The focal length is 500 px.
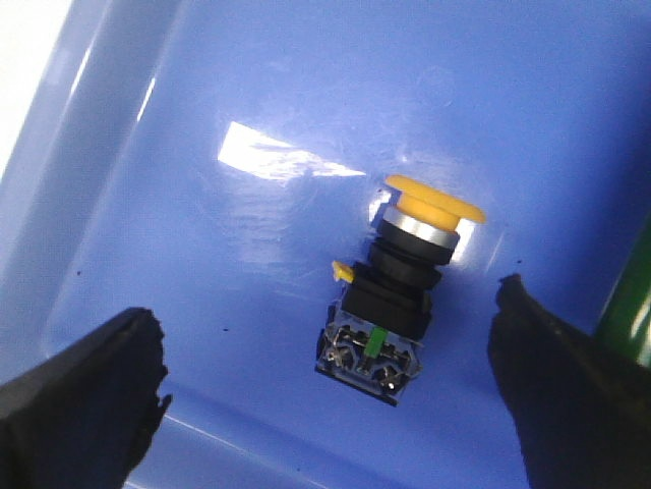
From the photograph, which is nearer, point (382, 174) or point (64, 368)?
point (64, 368)

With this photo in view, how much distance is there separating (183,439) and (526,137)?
0.608 ft

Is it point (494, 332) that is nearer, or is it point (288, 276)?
point (494, 332)

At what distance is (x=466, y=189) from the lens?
0.202 metres

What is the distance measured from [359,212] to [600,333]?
3.72 inches

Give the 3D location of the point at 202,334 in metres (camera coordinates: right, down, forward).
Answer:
(-0.051, 0.047, 0.208)

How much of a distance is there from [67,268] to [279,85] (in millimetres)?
114

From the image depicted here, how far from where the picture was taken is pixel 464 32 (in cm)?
19.8

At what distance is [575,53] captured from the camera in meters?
0.197

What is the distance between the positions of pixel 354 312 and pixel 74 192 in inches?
4.58

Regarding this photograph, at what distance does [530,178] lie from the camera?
0.200m

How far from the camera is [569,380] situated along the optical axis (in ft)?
0.263

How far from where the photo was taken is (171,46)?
20.0 centimetres

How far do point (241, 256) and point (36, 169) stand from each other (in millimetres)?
80

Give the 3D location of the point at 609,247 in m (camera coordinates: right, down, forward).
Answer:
(0.112, 0.010, 0.199)

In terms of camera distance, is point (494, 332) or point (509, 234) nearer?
point (494, 332)

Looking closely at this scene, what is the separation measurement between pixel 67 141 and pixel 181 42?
0.193 feet

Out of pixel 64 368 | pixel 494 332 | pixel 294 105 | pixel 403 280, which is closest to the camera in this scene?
pixel 64 368

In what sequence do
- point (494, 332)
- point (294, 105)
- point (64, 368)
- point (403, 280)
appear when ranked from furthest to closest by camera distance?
point (294, 105) > point (403, 280) > point (494, 332) > point (64, 368)

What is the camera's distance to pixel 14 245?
0.181 metres

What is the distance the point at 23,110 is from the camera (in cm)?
20.5

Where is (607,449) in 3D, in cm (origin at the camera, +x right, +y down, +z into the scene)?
(3.9, 3.2, 7.0)

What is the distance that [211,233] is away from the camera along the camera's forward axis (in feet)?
0.674
